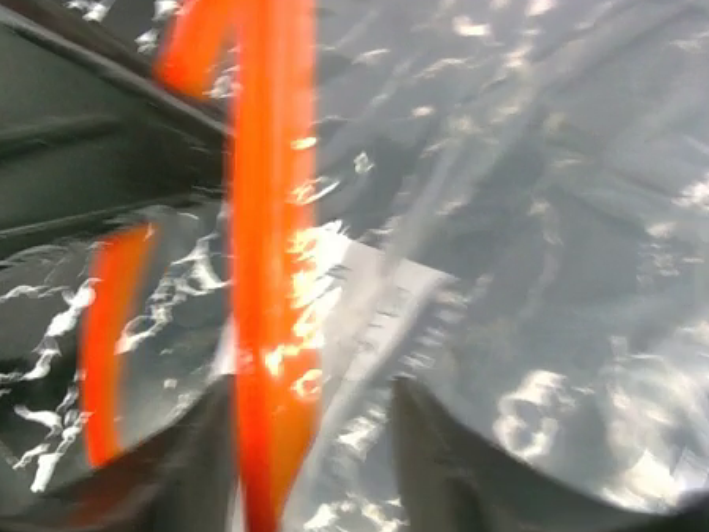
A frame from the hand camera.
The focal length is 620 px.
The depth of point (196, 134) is 5 inches.
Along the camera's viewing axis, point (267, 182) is 4 inches out.
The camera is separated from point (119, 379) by 11 inches.
